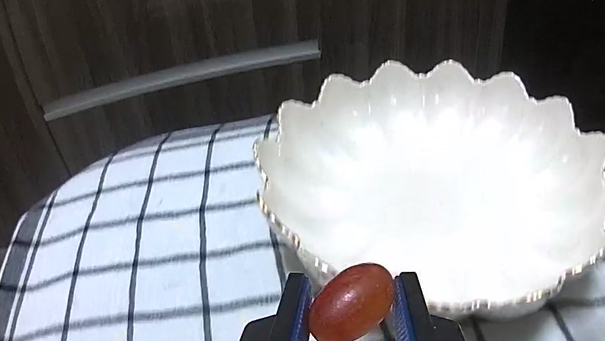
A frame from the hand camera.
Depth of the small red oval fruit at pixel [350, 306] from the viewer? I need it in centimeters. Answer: Roughly 11.2 cm
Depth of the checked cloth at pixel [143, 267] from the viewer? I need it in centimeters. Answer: Roughly 30.7 cm
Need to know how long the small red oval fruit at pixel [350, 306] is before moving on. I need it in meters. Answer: Roughly 0.029 m
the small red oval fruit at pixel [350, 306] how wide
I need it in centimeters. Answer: Roughly 1.9 cm
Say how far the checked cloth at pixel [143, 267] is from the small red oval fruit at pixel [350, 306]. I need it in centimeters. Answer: Roughly 26.2 cm
